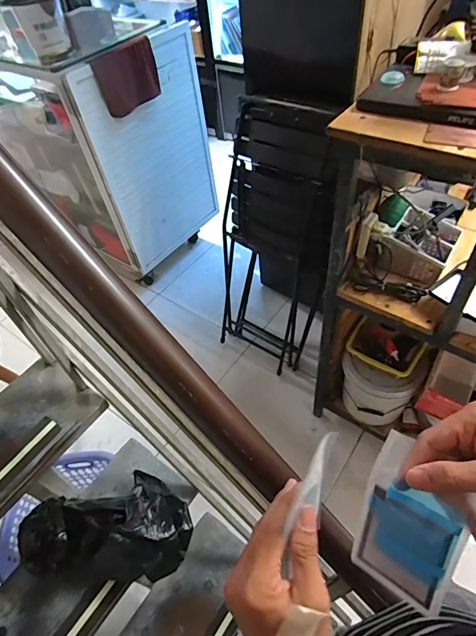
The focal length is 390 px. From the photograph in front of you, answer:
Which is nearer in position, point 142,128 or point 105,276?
point 105,276

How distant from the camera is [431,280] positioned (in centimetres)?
94.7

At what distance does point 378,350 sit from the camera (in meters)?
1.160

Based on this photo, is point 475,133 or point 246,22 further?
point 246,22

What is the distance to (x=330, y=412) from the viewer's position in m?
1.481

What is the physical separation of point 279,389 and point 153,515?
961mm

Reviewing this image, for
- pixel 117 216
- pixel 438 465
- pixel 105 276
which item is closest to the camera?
pixel 438 465

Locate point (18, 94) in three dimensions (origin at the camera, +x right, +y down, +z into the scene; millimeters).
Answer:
(-867, -882, 1546)

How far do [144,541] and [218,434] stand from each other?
0.434m

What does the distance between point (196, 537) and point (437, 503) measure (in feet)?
2.577

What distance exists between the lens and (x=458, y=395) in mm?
1055

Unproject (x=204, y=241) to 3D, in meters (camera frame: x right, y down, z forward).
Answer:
(-0.195, -0.436, 2.245)

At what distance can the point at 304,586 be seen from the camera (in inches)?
11.27

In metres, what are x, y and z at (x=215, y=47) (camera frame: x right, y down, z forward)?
(-0.130, -1.578, 2.288)

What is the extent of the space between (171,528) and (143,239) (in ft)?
4.275

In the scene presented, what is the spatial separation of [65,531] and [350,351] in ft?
2.782

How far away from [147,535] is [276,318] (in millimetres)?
1260

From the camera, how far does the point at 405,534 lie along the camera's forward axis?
0.323 meters

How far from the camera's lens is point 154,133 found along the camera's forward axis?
1542mm

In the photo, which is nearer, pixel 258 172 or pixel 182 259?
pixel 258 172

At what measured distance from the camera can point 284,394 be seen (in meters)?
1.610

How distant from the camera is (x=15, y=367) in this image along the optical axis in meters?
1.222

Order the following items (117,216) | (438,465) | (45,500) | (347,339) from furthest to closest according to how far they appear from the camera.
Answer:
(117,216), (347,339), (45,500), (438,465)
